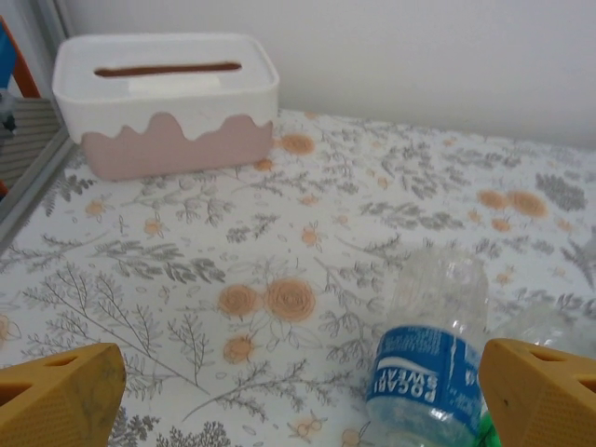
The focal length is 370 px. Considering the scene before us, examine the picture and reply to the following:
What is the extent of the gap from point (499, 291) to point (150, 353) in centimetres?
28.7

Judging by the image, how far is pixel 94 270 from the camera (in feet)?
0.94

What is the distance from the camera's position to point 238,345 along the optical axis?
26.0cm

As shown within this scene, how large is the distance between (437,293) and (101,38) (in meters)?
0.38

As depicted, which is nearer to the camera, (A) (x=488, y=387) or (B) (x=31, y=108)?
(A) (x=488, y=387)

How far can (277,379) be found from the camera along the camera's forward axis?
0.814ft

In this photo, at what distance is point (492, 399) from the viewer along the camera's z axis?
0.290 feet

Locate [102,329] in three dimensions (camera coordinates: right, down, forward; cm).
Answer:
(-13.5, 7.5, 25.7)

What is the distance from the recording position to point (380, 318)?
28.8 centimetres

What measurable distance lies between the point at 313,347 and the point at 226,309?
0.232 feet

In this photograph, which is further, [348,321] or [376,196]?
[376,196]

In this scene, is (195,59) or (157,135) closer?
(157,135)

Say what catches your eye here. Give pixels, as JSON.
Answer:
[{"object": "clear blue-labelled bottle", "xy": [430, 358]}]

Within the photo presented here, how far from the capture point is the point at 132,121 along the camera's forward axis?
309 millimetres

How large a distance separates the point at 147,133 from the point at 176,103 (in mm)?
38

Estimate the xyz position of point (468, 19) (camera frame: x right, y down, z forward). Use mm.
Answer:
(209, -245, 434)

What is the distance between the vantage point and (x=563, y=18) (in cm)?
42.8

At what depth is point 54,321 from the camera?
257 millimetres
